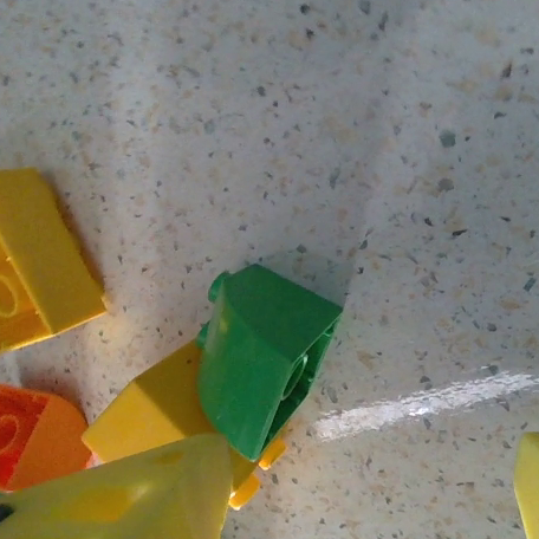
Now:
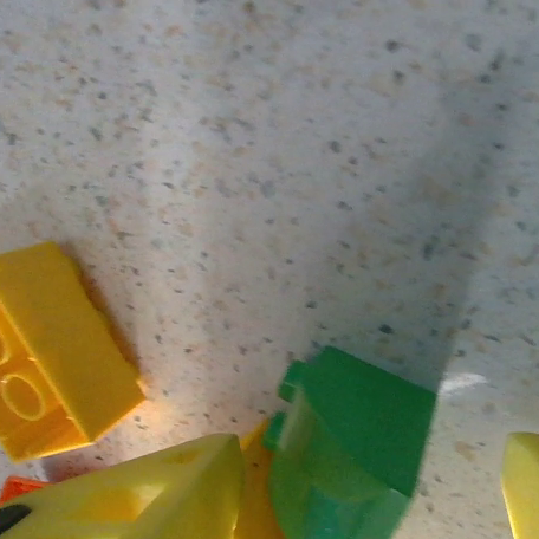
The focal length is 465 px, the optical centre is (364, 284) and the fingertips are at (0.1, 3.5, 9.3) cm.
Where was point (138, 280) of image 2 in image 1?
[105, 206]
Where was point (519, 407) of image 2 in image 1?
[407, 319]
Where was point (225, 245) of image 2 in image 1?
[175, 175]
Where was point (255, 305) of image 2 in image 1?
[199, 228]
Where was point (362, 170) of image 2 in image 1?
[282, 112]
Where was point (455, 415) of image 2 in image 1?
[357, 327]
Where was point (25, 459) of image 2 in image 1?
out of view
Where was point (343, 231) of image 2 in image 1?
[268, 163]
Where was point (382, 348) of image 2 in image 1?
[299, 266]
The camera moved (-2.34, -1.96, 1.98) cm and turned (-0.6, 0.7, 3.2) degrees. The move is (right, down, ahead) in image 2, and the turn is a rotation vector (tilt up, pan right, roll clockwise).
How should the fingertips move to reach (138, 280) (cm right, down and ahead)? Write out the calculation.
In image 1: (105, 206)
Lens distortion: small
Without the rotation = (105, 206) rotated by (0.6, -0.7, -3.2) degrees = (93, 215)
Disparity in y = 215 - 280 = -65 px
Pixels from centre = 215 - 284 = -69 px
Depth = (focal length * move down - pixels from centre * move ahead) / disparity = (465 * (-1.96) - (-69) * 1.98) / (-65) = (-911.4 - (-136.62)) / (-65) = -774.78 / (-65) = 11.9 cm
Right of the camera = (x - centre x) * depth / focal length = (138 - 364) * 11.9 / 465 = -5.8 cm
Down from the camera = (y - centre y) * depth / focal length = (280 - 284) * 11.9 / 465 = -0.1 cm
Offset = (right, down, depth) - fingertips = (-5.8, -0.1, 11.9) - (0.1, 3.5, 9.3) = (-5.9, -3.6, 2.6) cm
Would the fingertips close on that exact spot? no
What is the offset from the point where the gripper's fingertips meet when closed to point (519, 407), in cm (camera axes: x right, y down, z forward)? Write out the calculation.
In image 1: (407, 319)
Lens distortion: small
Without the rotation = (407, 319) rotated by (0.6, -0.7, -3.2) degrees = (403, 312)
Disparity in x = 403 - 519 = -116 px
Pixels from centre = 403 - 364 = 39 px
Depth = (focal length * move right - pixels from centre * move ahead) / disparity = (465 * (-2.34) - 39 * 1.98) / (-116) = (-1088.1 - 77.22) / (-116) = -1165.32 / (-116) = 10.0 cm
Right of the camera = (x - centre x) * depth / focal length = (519 - 364) * 10.0 / 465 = 3.3 cm
Down from the camera = (y - centre y) * depth / focal length = (407 - 284) * 10.0 / 465 = 2.6 cm
Offset = (right, down, depth) - fingertips = (3.3, 2.6, 10.0) - (0.1, 3.5, 9.3) = (3.2, -0.9, 0.7) cm
Would the fingertips close on that exact spot? maybe
